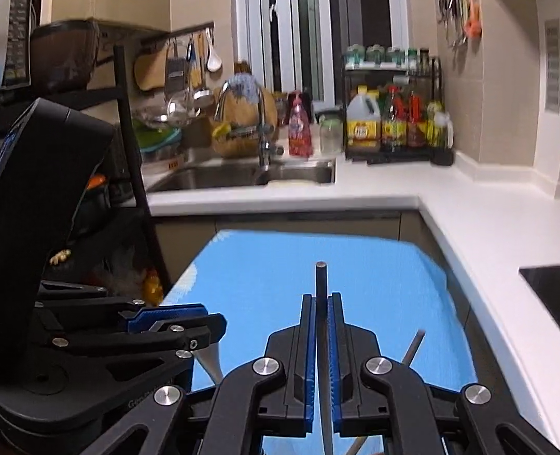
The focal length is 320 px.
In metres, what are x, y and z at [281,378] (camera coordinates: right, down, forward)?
(0.000, 0.040, 0.077)

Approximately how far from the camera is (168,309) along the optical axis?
0.562 ft

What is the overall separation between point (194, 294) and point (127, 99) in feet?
1.983

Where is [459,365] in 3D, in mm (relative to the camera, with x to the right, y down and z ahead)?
(243, 194, 360)

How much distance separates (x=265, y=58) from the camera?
1355 mm

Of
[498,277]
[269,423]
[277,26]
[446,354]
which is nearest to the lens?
[269,423]

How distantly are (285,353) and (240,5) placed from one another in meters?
1.553

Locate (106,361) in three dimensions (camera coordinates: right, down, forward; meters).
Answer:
(-0.059, 0.043, 0.087)

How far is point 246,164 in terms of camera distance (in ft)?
4.395

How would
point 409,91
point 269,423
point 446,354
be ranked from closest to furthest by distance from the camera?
1. point 269,423
2. point 446,354
3. point 409,91

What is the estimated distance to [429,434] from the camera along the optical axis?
0.166 feet

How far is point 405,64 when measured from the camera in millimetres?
1052

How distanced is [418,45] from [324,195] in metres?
0.869

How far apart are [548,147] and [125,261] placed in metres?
1.429

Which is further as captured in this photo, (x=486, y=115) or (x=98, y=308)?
(x=486, y=115)

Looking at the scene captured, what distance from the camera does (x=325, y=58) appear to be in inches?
50.73

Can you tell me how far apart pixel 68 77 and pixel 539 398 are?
1.045 meters

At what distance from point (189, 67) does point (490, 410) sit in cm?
153.6

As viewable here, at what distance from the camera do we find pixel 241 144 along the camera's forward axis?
1.298 metres

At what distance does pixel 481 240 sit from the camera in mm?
544

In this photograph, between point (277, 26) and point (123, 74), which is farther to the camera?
point (277, 26)

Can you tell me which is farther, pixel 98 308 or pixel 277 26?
pixel 277 26

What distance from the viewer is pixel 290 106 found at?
128.2 cm
